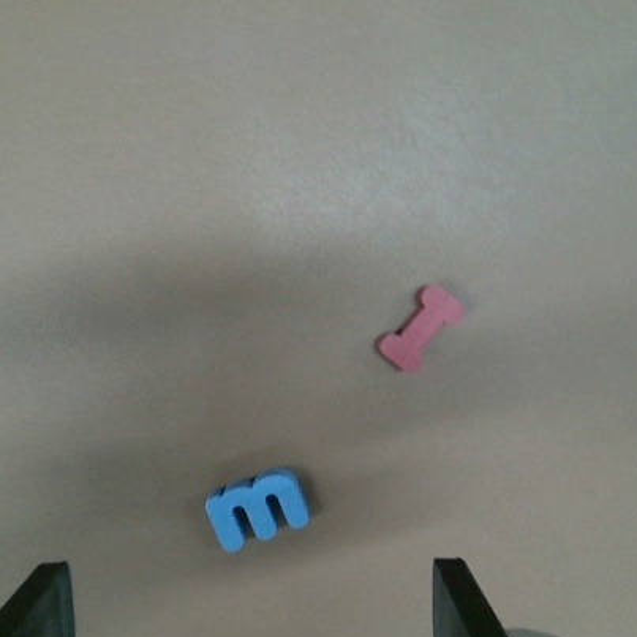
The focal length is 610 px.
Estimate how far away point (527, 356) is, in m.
0.23
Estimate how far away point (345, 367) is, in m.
0.23
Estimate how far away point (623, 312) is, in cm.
23.1
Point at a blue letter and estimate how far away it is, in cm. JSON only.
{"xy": [247, 495], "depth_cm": 23.5}
